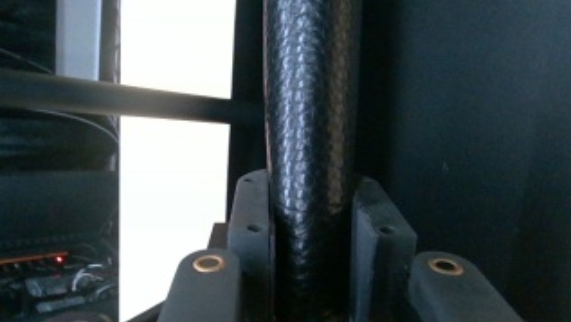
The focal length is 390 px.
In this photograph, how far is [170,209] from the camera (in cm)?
30.9

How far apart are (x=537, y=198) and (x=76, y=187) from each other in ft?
6.360

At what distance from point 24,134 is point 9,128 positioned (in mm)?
55

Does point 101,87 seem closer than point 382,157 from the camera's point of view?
Yes

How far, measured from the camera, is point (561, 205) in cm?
12.7

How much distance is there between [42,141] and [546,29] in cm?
187.9

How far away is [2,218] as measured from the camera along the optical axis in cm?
158.4

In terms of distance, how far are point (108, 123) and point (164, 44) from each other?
5.430 ft

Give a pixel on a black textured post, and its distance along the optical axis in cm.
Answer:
[308, 101], 8.7 cm

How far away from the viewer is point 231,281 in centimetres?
6.6

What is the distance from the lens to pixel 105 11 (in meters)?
1.431

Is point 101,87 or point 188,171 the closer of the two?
point 101,87

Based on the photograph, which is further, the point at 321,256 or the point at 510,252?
the point at 510,252

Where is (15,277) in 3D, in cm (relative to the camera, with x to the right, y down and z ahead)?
(-120.4, 52.1, 164.8)

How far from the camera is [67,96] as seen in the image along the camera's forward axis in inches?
5.34

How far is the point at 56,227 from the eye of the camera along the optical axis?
5.706 ft

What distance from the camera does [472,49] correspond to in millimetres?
147

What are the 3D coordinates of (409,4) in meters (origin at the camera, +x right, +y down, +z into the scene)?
(0.050, -0.063, 0.163)
